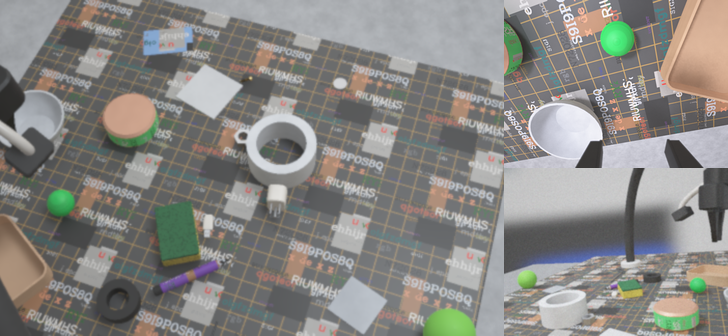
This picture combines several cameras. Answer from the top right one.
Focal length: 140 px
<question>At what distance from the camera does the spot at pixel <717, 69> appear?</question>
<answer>0.195 meters from the camera.</answer>
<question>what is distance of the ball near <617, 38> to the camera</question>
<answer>It's about 0.148 meters away.</answer>
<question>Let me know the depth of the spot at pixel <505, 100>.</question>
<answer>Estimated at 0.237 meters.</answer>
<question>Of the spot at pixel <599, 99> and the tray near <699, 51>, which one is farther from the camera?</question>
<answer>The spot at pixel <599, 99> is the more distant one.</answer>
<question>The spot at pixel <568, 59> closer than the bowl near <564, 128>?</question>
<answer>Yes.</answer>
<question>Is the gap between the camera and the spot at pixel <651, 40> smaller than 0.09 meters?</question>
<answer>No.</answer>
